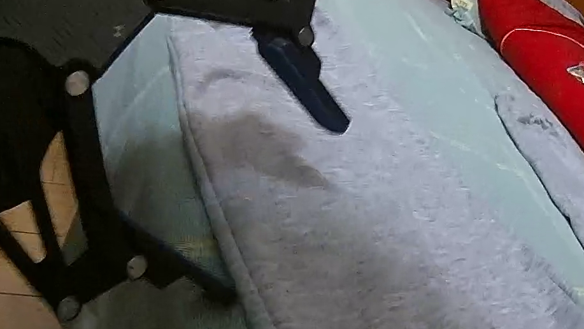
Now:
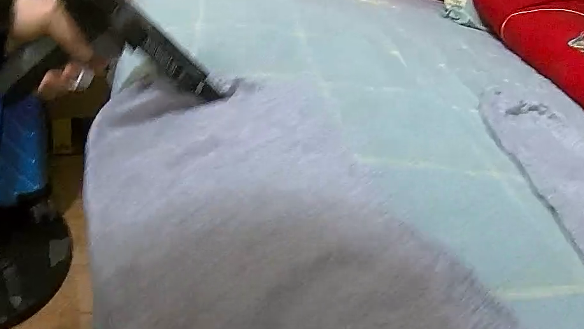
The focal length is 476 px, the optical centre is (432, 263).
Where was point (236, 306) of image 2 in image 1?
[324, 238]
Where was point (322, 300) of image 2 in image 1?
[406, 252]
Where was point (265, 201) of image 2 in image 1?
[337, 138]
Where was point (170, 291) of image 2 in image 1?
[247, 204]
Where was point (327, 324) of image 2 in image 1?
[414, 277]
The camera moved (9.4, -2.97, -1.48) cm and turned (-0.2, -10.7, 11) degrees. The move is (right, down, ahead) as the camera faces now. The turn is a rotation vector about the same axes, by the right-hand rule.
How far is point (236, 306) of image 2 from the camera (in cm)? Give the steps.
Match in image 1: (324, 238)
Lens distortion: too large to triangulate
Depth ≈ 23.9 cm
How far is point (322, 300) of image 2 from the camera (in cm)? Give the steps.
Match in image 1: (406, 252)
Lens distortion: small
Corrected for the turn = (406, 252) rotated by (0.2, 10.7, -11) degrees = (493, 247)
Parallax in x = 493 − 322 = 171 px
Pixels from centre = 493 − 432 = 61 px
Depth = (focal length × move right − pixels from centre × move ahead) / parallax = (476 × 9.4 − 61 × (-1.48)) / 171 = (4474.4 − (-90.28)) / 171 = 4564.68 / 171 = 26.7 cm
